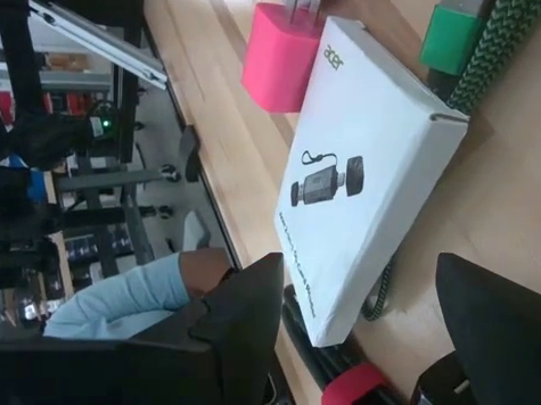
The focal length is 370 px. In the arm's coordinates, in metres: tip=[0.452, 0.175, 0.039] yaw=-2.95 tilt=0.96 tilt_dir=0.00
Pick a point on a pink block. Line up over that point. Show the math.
Pink block: pixel (277, 55)
Where the gripper would land: (458, 238)
Gap right in the picture ~ -0.071 m
Gap up in the picture ~ 0.071 m
Picture right, in the arm's axes = (cos(yaw), sin(yaw)) = (cos(-2.95), sin(-2.95)) = (-0.982, -0.190)
Picture up, in the arm's axes = (-sin(yaw), cos(yaw)) = (0.190, -0.982)
Move = gap right * picture right + gap up * picture up = -0.071 * (-0.982, -0.190) + 0.071 * (0.190, -0.982) = (0.083, -0.056) m
New position = tip + move = (0.452, 0.175) + (0.083, -0.056) = (0.535, 0.119) m
Distance to move = sqrt(0.083**2 + (-0.056)**2) = 0.100 m
Already lined up (within 0.02 m)? 0.100 >= 0.02, so no
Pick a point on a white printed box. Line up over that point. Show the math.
White printed box: pixel (358, 176)
Where the gripper would land: (458, 238)
Gap right in the picture ~ -0.020 m
Gap up in the picture ~ 0.023 m
Picture right, in the arm's axes = (cos(yaw), sin(yaw)) = (cos(-2.95), sin(-2.95)) = (-0.982, -0.190)
Picture up, in the arm's axes = (-sin(yaw), cos(yaw)) = (0.190, -0.982)
Move = gap right * picture right + gap up * picture up = -0.020 * (-0.982, -0.190) + 0.023 * (0.190, -0.982) = (0.024, -0.019) m
New position = tip + move = (0.452, 0.175) + (0.024, -0.019) = (0.476, 0.156) m
Distance to move = sqrt(0.024**2 + (-0.019)**2) = 0.031 m
Already lined up (within 0.02 m)? 0.031 >= 0.02, so no
